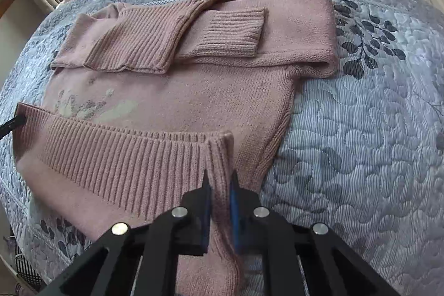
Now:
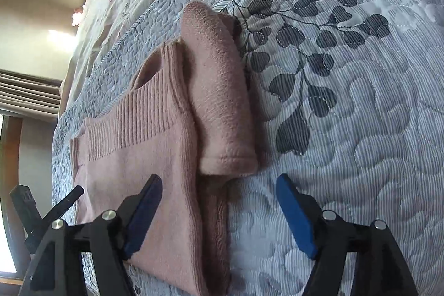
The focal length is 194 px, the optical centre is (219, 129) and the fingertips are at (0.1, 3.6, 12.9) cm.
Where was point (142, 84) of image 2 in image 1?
out of view
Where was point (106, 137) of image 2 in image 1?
[150, 17]
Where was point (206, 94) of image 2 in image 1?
[312, 22]
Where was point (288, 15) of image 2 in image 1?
[358, 23]
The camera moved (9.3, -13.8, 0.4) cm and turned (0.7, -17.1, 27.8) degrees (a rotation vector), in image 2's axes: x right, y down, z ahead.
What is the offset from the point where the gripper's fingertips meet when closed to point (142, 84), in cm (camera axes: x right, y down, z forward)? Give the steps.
Match in image 1: out of view, so can't triangulate
Depth: about 25.1 cm
Right of the camera: about -10.9 cm
Down from the camera: about -6.4 cm
From the fingertips = (right, down, depth) - fingertips = (-10.9, -6.4, 25.1) - (0.1, 3.6, 12.9) = (-11.0, -10.0, 12.2) cm
If I closed now, would that point be between the fingertips? no
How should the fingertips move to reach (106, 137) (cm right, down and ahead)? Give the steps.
Match in image 1: (150, 17)
Lens distortion: too large to triangulate
Depth: about 29.7 cm
Right of the camera: about -20.0 cm
Down from the camera: about 1.4 cm
From the fingertips = (right, down, depth) - fingertips = (-20.0, 1.4, 29.7) - (0.1, 3.6, 12.9) = (-20.1, -2.2, 16.8) cm
If I closed now, would that point be between the fingertips? no
